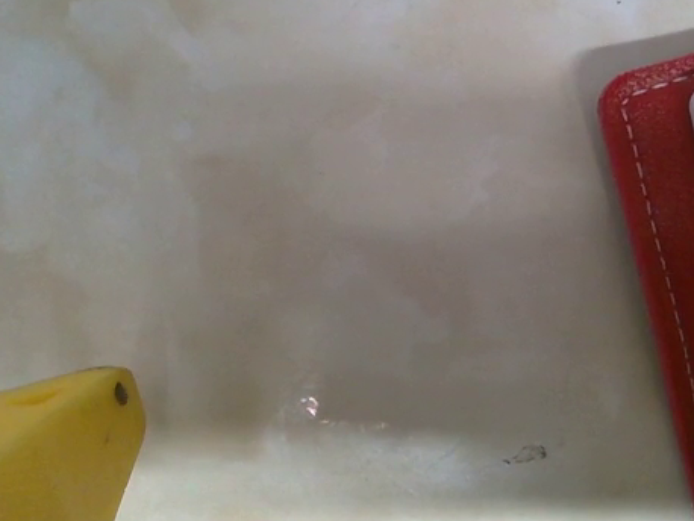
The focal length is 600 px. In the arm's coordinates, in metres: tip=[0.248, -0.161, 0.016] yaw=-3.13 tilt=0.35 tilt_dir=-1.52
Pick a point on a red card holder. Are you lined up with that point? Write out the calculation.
Red card holder: at (643, 111)
Going straight down, the gripper lands at: (438, 385)
Error right in the picture: about 0.032 m
Error up in the picture: about 0.046 m
Picture right, in the arm's axes = (cos(yaw), sin(yaw)) = (cos(-3.13), sin(-3.13)) = (-1.000, -0.012)
Picture up, in the arm's axes = (-sin(yaw), cos(yaw)) = (0.012, -1.000)
Move = error right * picture right + error up * picture up = 0.032 * (-1.000, -0.012) + 0.046 * (0.012, -1.000) = (-0.031, -0.046) m
Target = tip + move = (0.248, -0.161) + (-0.031, -0.046) = (0.217, -0.207) m
Distance to move = sqrt((-0.031)^2 + (-0.046)^2) = 0.055 m
Lined up (within 0.02 m)? 0.055 >= 0.02, so no
